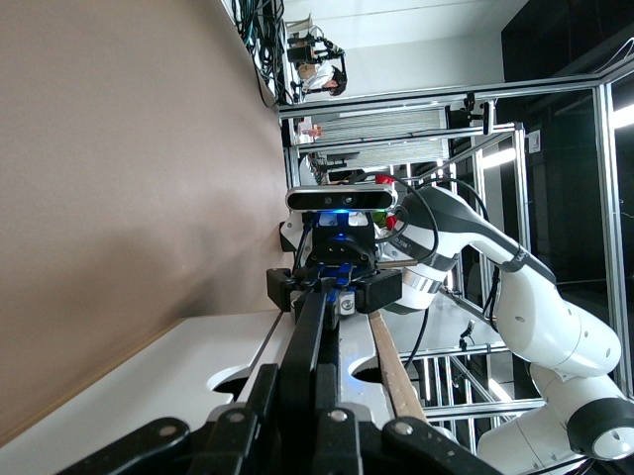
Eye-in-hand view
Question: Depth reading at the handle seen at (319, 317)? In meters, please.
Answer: 0.194 m or so.

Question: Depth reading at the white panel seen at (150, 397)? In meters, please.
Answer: 0.226 m or so.

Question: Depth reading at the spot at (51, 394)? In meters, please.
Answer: 0.224 m or so.

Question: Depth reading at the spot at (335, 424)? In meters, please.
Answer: 0.112 m or so.

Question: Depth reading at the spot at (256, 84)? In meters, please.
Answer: 1.000 m or so.

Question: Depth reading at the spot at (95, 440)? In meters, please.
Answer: 0.189 m or so.

